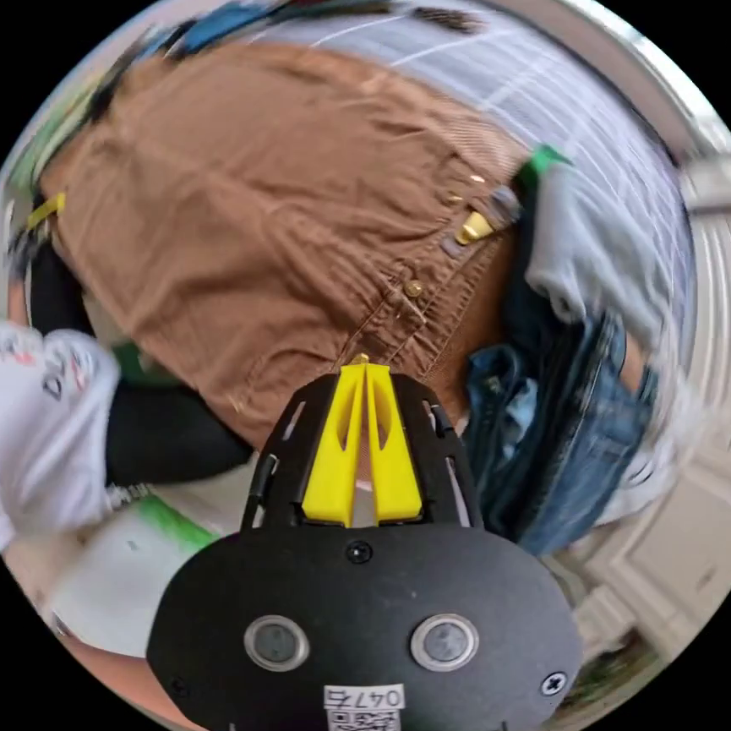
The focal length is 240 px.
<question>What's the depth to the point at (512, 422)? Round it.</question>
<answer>0.35 meters</answer>
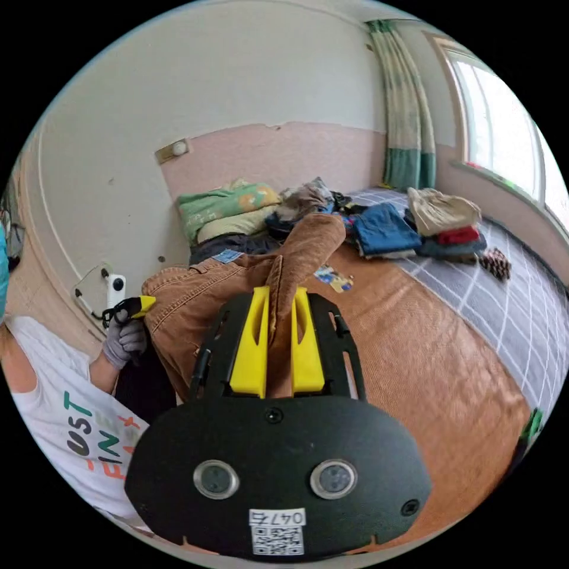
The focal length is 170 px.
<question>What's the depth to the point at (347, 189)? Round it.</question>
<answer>1.72 meters</answer>
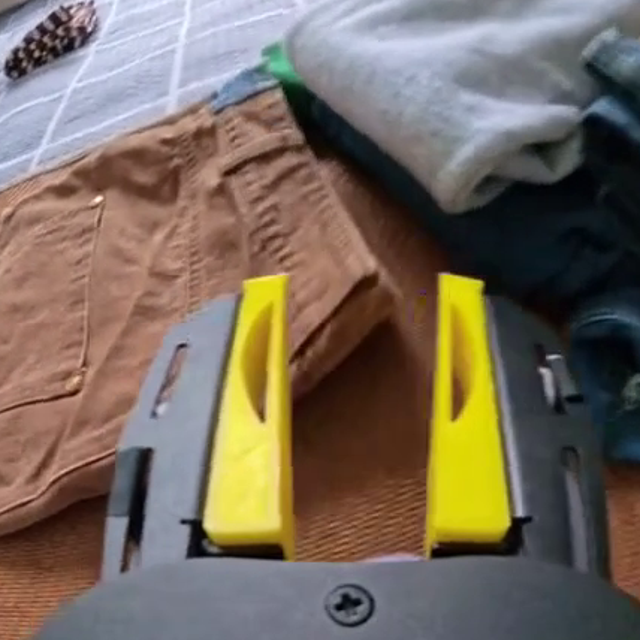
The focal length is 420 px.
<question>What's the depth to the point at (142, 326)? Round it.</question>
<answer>0.37 meters</answer>
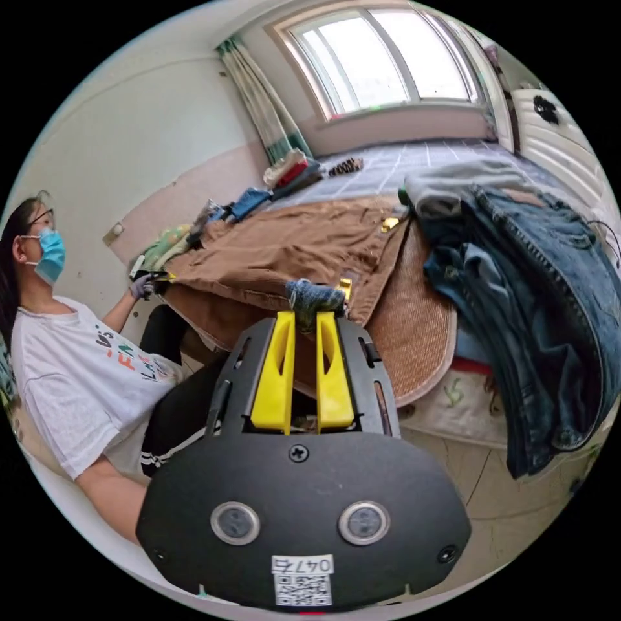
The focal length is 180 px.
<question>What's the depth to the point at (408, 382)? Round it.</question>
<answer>0.26 meters</answer>
